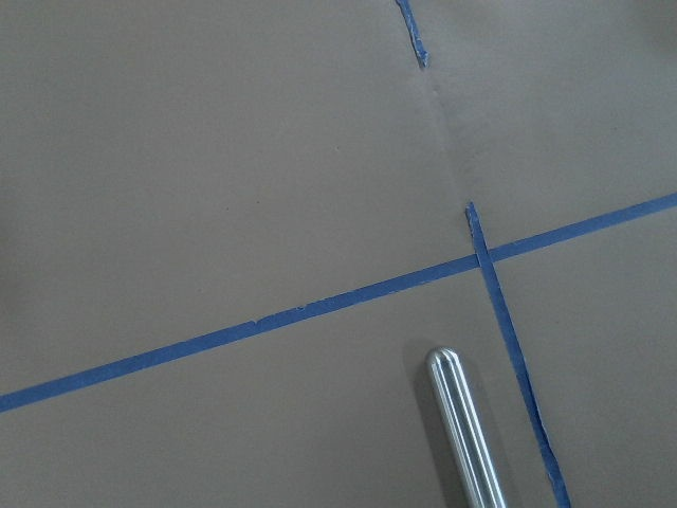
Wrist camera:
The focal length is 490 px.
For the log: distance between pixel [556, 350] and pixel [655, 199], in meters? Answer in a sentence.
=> The distance from pixel [556, 350] to pixel [655, 199] is 0.142 m.
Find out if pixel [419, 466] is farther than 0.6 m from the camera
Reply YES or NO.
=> NO
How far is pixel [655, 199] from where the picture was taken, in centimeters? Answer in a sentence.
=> The range from the camera to pixel [655, 199] is 37.4 cm.
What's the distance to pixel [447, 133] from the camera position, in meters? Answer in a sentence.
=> Pixel [447, 133] has a depth from the camera of 0.360 m.
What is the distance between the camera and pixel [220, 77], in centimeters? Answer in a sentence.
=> The distance from the camera to pixel [220, 77] is 34.5 cm.
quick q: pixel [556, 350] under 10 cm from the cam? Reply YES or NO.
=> NO
